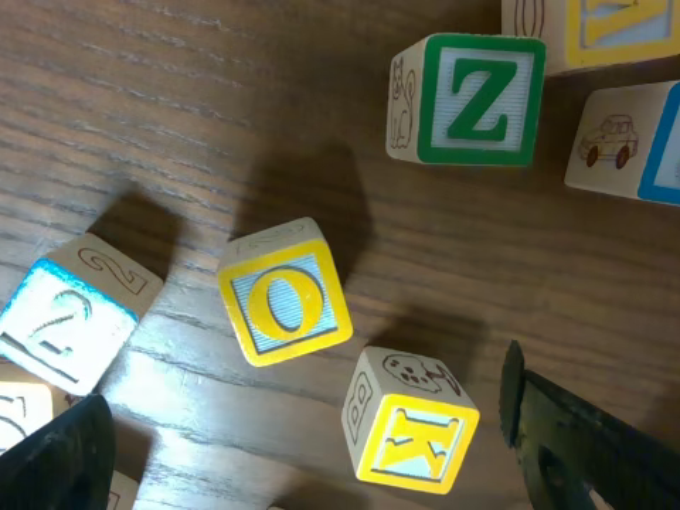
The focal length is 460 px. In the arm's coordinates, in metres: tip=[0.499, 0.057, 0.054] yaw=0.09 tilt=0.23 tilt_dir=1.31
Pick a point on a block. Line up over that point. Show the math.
Block: pixel (279, 285)
Spot straight below the gripper: (286, 357)
Error right in the picture: about -0.002 m
Error up in the picture: about 0.020 m
Picture right, in the arm's axes = (cos(yaw), sin(yaw)) = (cos(0.09), sin(0.09)) = (0.996, 0.090)
Picture up, in the arm's axes = (-sin(yaw), cos(yaw)) = (-0.090, 0.996)
Move = error right * picture right + error up * picture up = -0.002 * (0.996, 0.090) + 0.020 * (-0.090, 0.996) = (-0.004, 0.020) m
New position = tip + move = (0.499, 0.057) + (-0.004, 0.020) = (0.495, 0.077) m
Distance to move = sqrt((-0.004)^2 + 0.020^2) = 0.02040 m
Lined up before the move (within 0.02 m)? 0.02040 >= 0.02, so no
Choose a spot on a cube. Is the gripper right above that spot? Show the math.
Cube: pixel (465, 87)
Spot straight below the gripper: (286, 357)
Error right in the picture: about 0.043 m
Error up in the picture: about 0.070 m
Picture right, in the arm's axes = (cos(yaw), sin(yaw)) = (cos(0.09), sin(0.09)) = (0.996, 0.090)
Picture up, in the arm's axes = (-sin(yaw), cos(yaw)) = (-0.090, 0.996)
Move = error right * picture right + error up * picture up = 0.043 * (0.996, 0.090) + 0.070 * (-0.090, 0.996) = (0.037, 0.074) m
New position = tip + move = (0.499, 0.057) + (0.037, 0.074) = (0.536, 0.131) m
Distance to move = sqrt(0.037^2 + 0.074^2) = 0.083 m
Lined up (within 0.02 m)? 0.083 >= 0.02, so no
